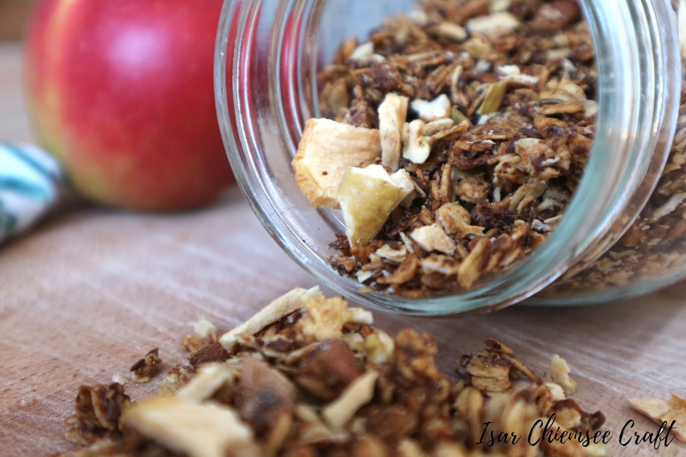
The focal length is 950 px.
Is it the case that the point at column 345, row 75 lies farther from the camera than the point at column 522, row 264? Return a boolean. true
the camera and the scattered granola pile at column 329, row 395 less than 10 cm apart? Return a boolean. false
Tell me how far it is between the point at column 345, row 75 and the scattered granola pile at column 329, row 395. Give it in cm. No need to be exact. 11
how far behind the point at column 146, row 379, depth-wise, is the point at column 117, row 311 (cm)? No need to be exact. 4
